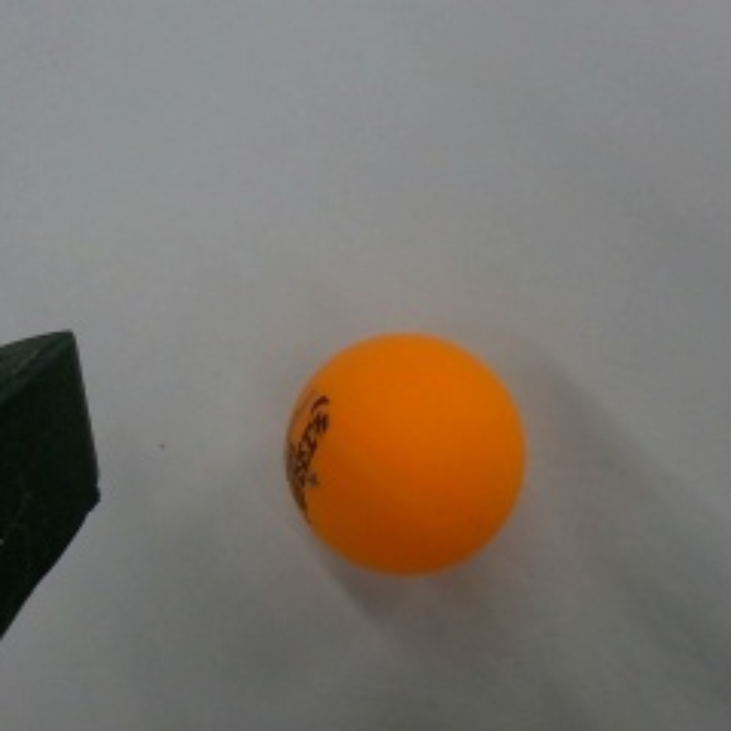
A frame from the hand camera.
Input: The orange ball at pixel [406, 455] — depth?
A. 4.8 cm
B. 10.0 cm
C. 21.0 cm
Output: B.
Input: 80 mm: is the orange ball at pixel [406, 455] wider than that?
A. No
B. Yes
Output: A.
